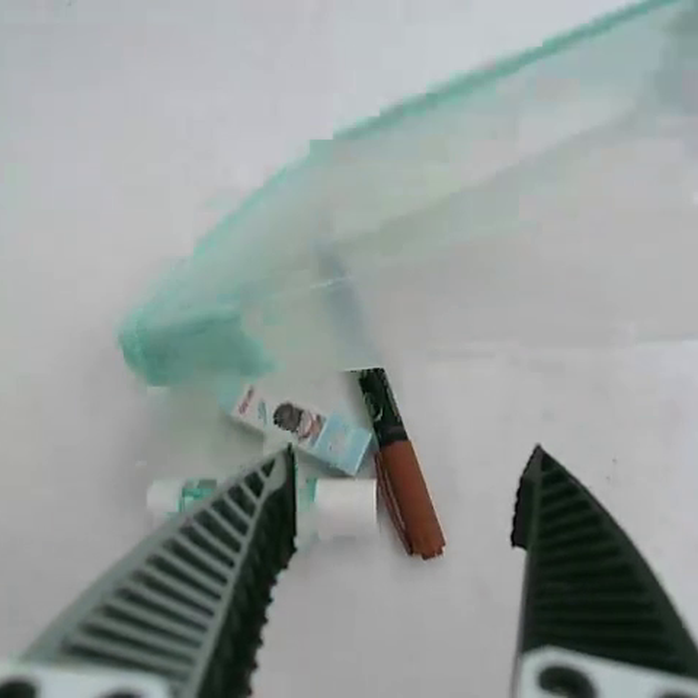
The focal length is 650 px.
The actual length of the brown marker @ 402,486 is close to 70 millimetres.
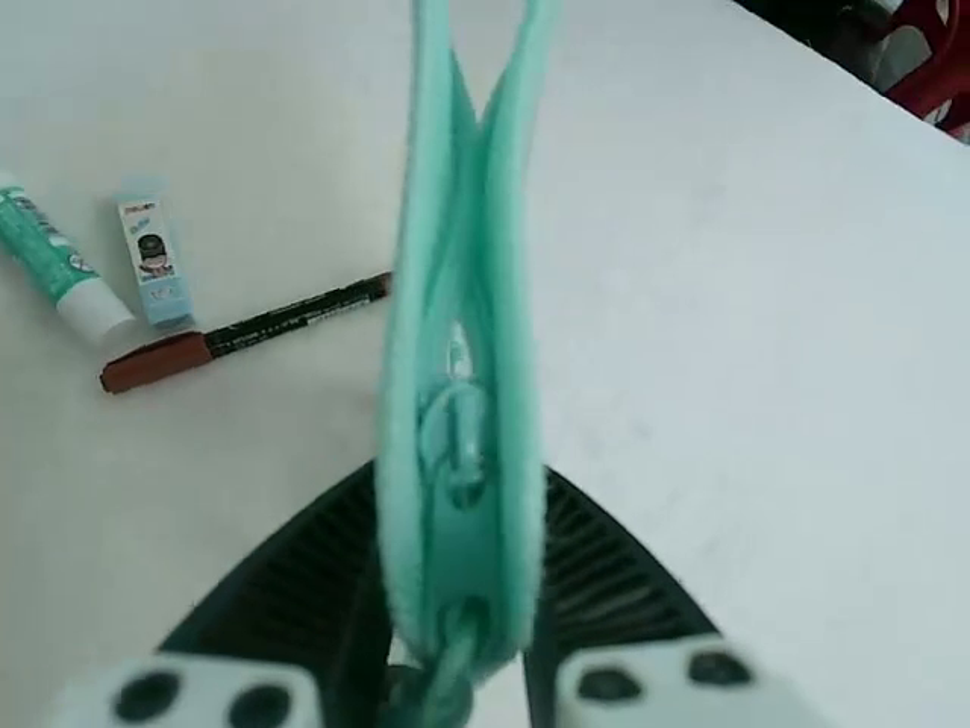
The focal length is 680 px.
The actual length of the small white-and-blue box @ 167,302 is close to 55 millimetres.
